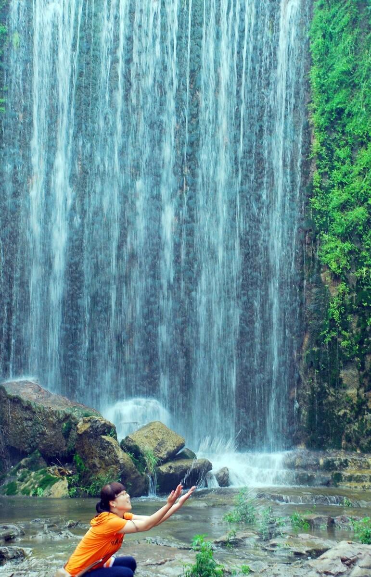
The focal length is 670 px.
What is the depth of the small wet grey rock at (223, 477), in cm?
1130.5
